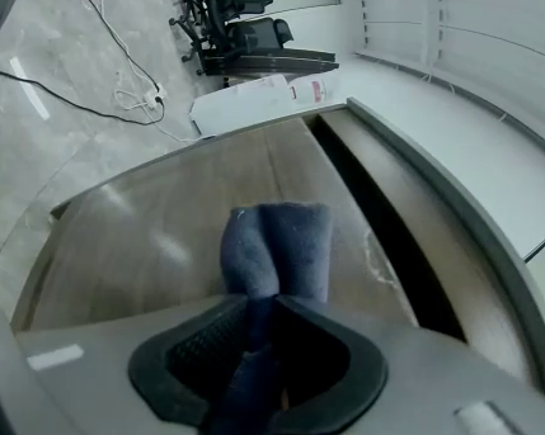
So how far away from us is the spot at pixel [269, 135] in this picture?

25.9 centimetres.

I need to know which is nearer the camera, the cloth seen at [278, 250] or the spot at pixel [301, 37].

The cloth seen at [278, 250].

The spot at pixel [355, 292] or the spot at pixel [191, 221], farther from camera?

The spot at pixel [191, 221].

i need the depth for the spot at pixel [370, 263]

12.5 centimetres.

What is the distance between the spot at pixel [269, 135] and the cloth seen at [278, 250], measured point to point?

19.5 centimetres.

The spot at pixel [423, 128] vs the spot at pixel [319, 116], which is nearer the lens?

The spot at pixel [319, 116].

